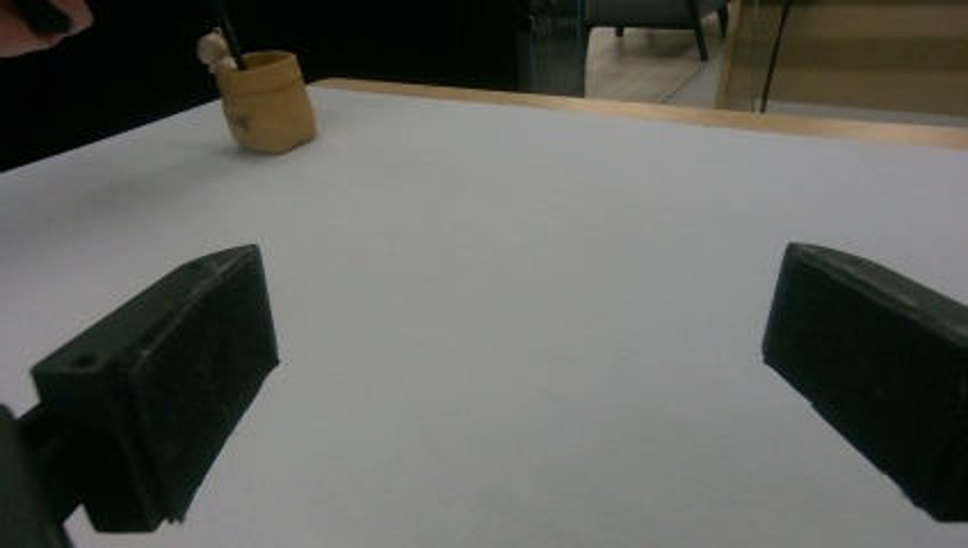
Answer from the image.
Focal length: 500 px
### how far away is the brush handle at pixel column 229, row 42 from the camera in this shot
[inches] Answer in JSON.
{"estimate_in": 17.2}

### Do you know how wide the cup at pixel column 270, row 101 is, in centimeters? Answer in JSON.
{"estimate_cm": 7.8}

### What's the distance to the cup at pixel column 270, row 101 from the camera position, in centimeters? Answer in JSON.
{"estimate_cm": 44.0}

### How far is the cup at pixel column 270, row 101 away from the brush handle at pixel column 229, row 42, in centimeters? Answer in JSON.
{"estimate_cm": 6.3}

